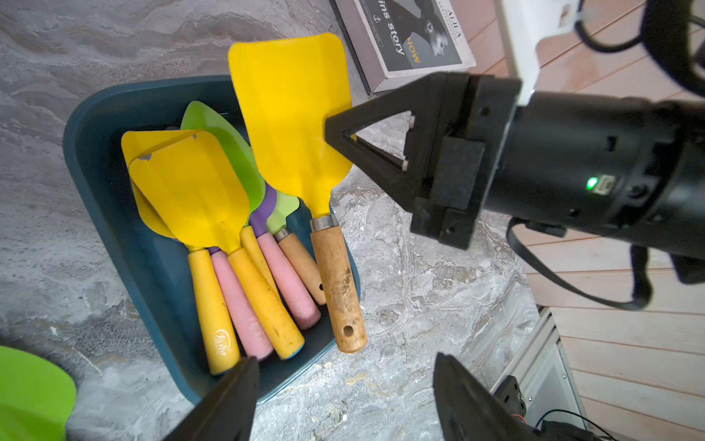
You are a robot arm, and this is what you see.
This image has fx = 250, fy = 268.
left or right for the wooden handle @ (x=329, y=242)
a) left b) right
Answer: a)
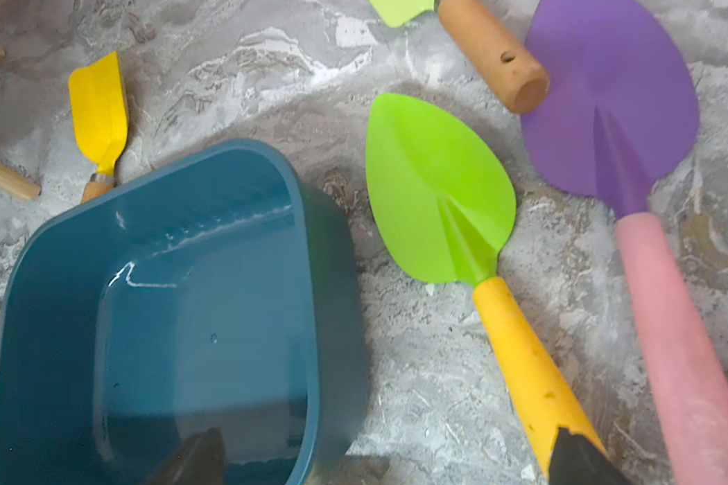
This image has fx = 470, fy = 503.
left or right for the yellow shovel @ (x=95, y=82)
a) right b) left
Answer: b)
